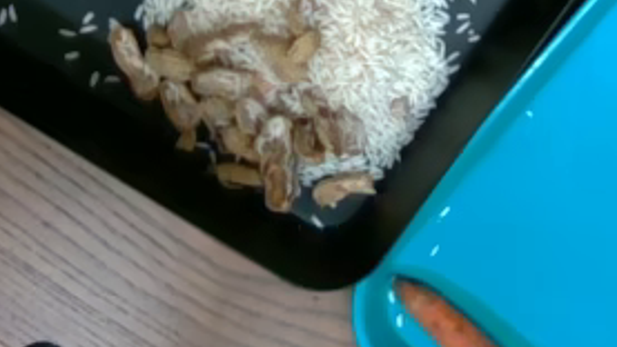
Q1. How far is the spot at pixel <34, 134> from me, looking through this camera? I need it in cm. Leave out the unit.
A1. 30.6

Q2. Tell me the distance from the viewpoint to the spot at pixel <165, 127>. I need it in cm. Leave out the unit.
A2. 29.8

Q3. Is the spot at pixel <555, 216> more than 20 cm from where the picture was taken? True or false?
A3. True.

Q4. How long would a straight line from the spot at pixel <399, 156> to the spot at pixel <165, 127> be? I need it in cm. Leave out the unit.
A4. 9.5

